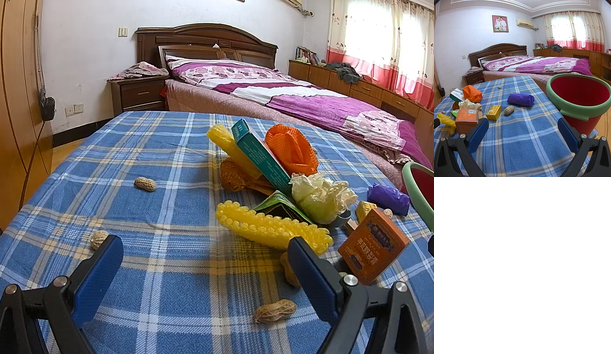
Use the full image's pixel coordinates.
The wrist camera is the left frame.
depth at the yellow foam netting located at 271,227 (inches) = 5.3
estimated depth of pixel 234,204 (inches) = 5.5
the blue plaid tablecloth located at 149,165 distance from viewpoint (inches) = 10.3
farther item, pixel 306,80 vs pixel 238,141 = pixel 306,80
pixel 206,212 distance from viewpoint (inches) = 7.8
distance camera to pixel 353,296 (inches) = 2.2
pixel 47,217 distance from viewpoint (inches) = 6.3
